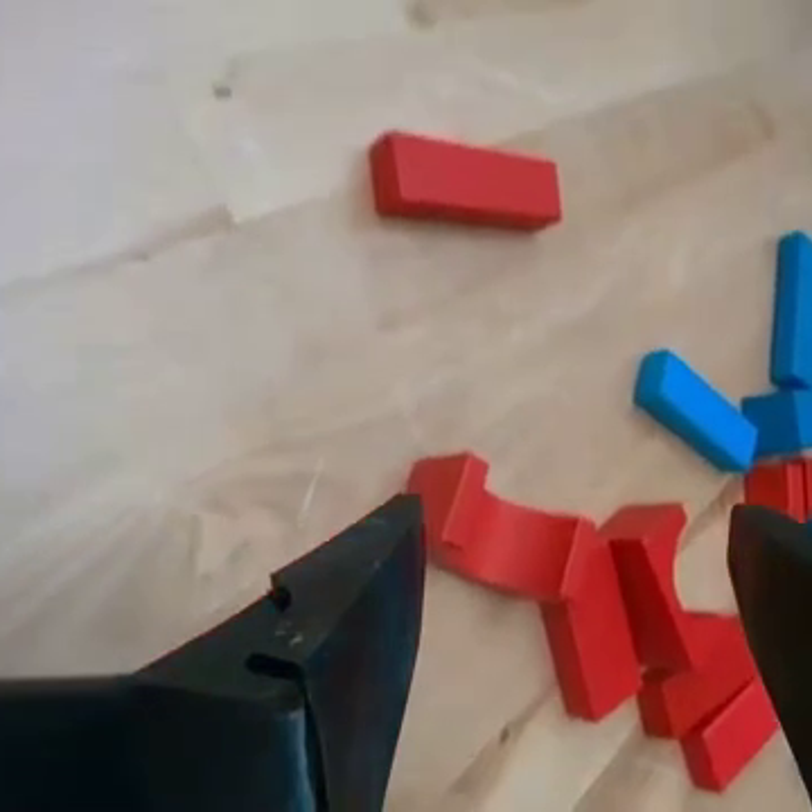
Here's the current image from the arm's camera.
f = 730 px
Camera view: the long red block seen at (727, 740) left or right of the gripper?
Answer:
Right.
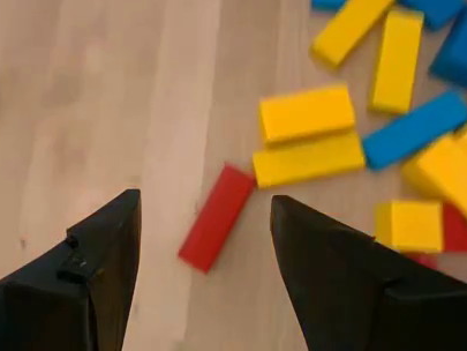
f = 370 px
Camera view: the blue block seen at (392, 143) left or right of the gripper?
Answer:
Right.
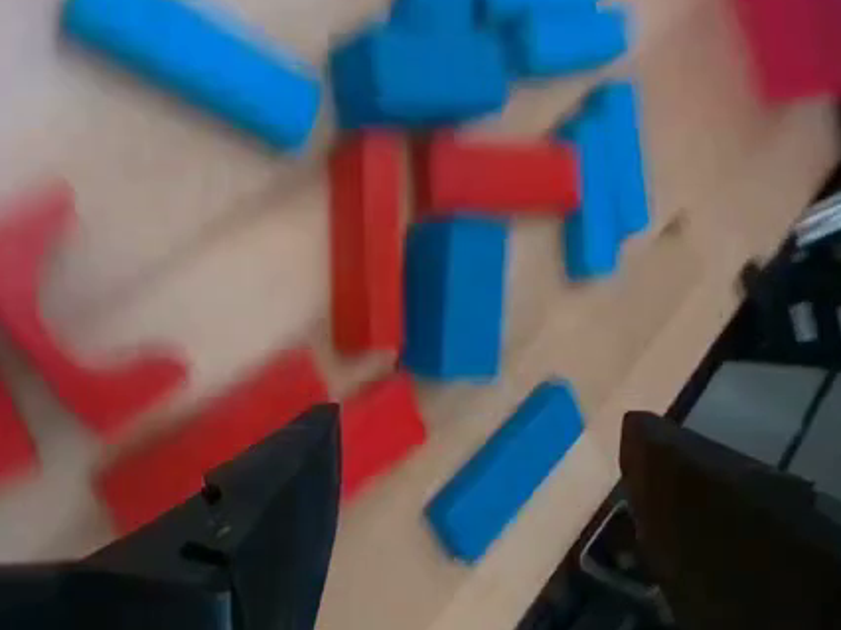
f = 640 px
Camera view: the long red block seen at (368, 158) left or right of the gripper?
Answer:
Left.
